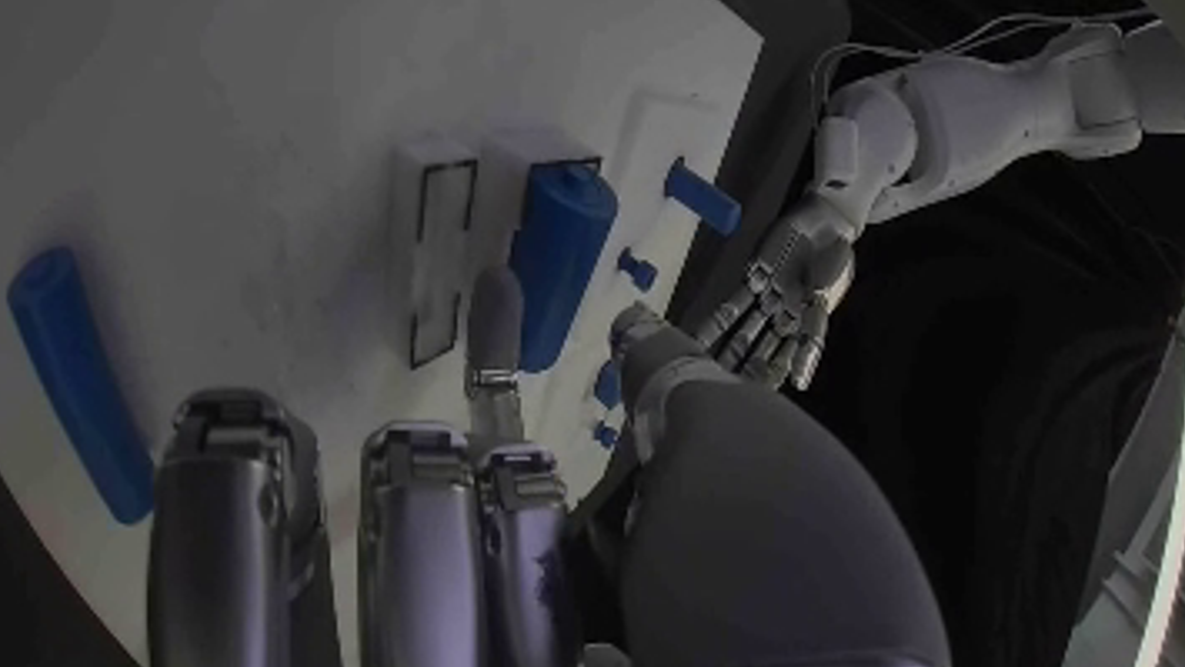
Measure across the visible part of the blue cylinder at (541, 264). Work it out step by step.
Actual size ≈ 2.6 cm
Edges: (512, 257), (590, 276)
Size in the image = sqrt((590 - 512)^2 + (276 - 257)^2) = 80 px
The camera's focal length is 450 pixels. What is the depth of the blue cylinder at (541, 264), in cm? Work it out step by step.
Distance = focal length * actual size / size in the image = 450 * 2.6 / 80 = 14.6 cm
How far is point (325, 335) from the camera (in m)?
0.12
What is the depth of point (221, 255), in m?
0.08
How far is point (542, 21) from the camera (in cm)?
12.3
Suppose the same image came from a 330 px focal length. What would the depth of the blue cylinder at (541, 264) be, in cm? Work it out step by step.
Distance = focal length * actual size / size in the image = 330 * 2.6 / 80 = 10.7 cm
